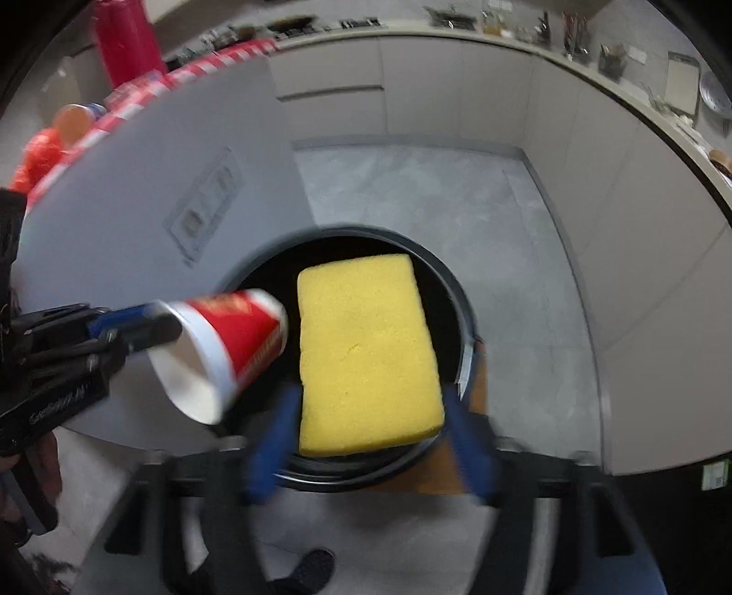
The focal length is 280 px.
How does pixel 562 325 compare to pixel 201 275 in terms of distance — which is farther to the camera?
pixel 562 325

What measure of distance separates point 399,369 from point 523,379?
2.923ft

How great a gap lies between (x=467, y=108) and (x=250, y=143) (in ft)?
4.682

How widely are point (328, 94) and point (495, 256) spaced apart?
131.4cm

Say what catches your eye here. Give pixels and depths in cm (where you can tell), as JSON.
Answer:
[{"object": "red thermos", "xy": [123, 41]}, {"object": "red paper cup", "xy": [228, 347]}, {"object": "low wooden stand", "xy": [441, 471], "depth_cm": 36.1}, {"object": "black trash bin", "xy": [460, 293], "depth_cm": 22.6}, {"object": "red checked tablecloth", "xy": [214, 60]}, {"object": "yellow sponge", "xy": [366, 357], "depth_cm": 11.4}]

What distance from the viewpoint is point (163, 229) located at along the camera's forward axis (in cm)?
26.8

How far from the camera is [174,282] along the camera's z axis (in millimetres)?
302

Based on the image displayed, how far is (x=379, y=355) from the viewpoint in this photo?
114mm

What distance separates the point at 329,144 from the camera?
1.602 metres

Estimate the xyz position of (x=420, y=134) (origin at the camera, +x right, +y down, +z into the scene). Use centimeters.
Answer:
(32.0, -111.6, 145.2)

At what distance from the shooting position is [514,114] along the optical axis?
116.8 cm

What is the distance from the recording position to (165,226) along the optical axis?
27.2 centimetres

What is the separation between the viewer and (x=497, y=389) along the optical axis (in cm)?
81.6

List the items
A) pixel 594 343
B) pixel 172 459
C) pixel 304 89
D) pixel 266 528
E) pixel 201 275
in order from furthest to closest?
pixel 304 89 > pixel 594 343 > pixel 266 528 > pixel 201 275 > pixel 172 459

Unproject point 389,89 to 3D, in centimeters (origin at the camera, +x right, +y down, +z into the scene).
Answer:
(11.5, -127.2, 120.2)

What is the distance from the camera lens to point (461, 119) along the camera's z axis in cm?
129.8

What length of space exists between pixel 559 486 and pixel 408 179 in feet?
5.002

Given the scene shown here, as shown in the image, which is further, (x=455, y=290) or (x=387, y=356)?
(x=455, y=290)
